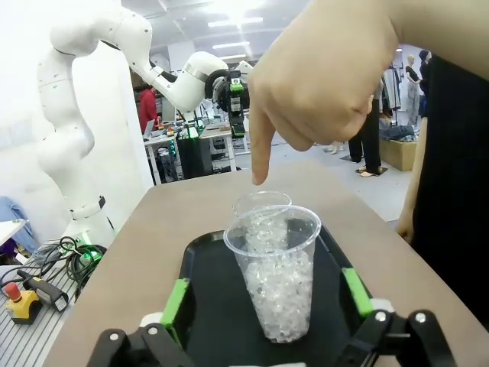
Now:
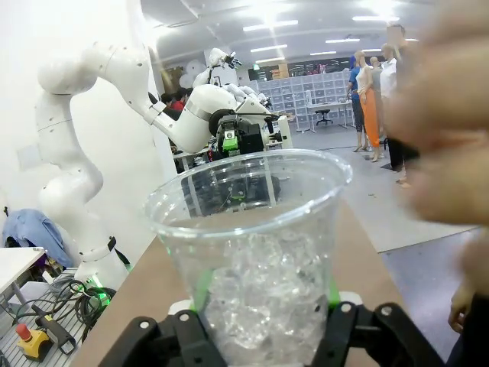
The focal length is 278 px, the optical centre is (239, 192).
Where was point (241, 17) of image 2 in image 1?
[207, 12]
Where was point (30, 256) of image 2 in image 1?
[11, 227]
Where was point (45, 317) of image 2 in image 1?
[33, 279]
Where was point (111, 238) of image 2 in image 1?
[101, 197]
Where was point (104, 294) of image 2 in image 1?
[95, 252]
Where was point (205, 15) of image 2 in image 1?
[173, 9]
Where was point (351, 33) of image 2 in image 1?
hidden
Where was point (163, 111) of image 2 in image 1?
[161, 74]
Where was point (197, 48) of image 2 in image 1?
[161, 42]
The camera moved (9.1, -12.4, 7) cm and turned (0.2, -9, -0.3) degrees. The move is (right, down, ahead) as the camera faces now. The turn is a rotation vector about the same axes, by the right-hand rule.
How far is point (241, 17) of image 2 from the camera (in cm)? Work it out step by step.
In image 1: (207, 12)
Lens distortion: too large to triangulate
Estimated depth ≈ 397.6 cm
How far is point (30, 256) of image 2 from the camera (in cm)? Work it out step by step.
In image 1: (11, 227)
Lens distortion: too large to triangulate
Estimated depth ≈ 90.2 cm
